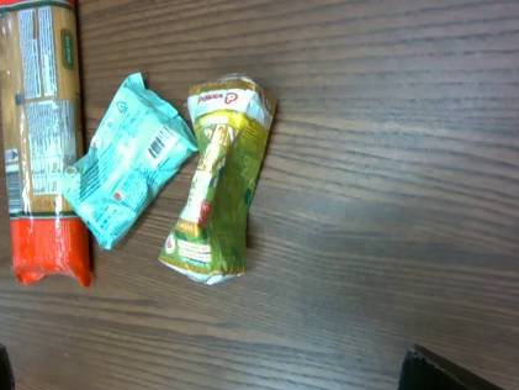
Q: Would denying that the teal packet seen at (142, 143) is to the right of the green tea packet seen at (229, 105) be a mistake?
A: no
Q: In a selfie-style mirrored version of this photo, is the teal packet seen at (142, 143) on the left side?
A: no
